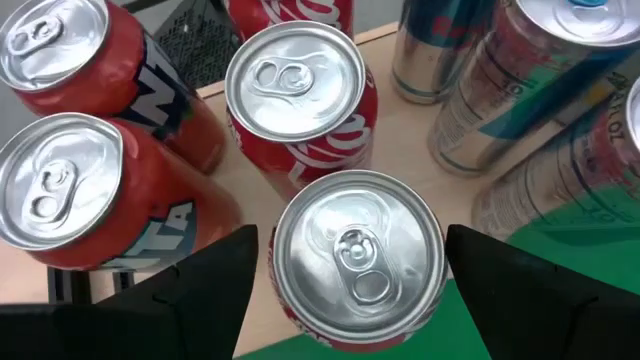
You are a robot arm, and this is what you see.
The red Coca-Cola can located at (x=357, y=254) closer than 200 millimeters to the lens? Reply YES or NO. Answer: YES
Point (x=193, y=173) closer than 230 millimeters to the lens? Reply YES or NO. Answer: YES
Point (x=242, y=107) closer than 80 millimeters to the lens? Reply YES or NO. Answer: NO
Point (x=515, y=277) closer than 50 millimeters to the lens? Reply YES or NO. Answer: NO
